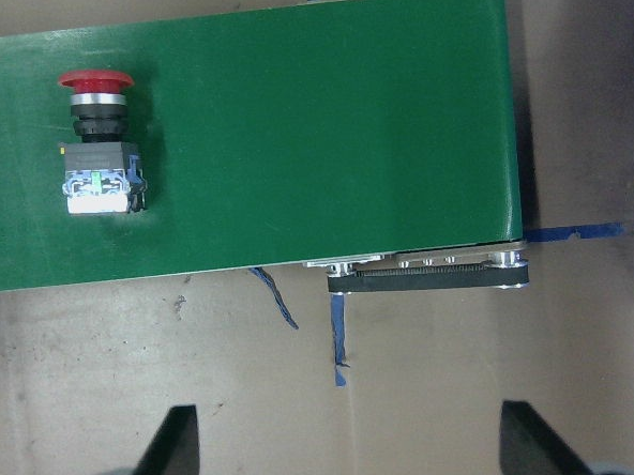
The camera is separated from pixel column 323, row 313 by three hundred seventy-six millimetres.
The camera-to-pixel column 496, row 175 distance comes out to two hundred ninety-nine millimetres.
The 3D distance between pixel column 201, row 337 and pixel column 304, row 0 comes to two hundred sixty millimetres.
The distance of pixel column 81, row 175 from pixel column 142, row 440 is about two hundred nineteen millimetres.
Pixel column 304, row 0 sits three hundred fifty-eight millimetres from the camera.
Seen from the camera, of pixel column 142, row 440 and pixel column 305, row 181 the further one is pixel column 142, row 440.
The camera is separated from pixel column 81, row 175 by two hundred seventy-three millimetres.
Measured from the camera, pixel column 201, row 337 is three hundred seventy-six millimetres away.
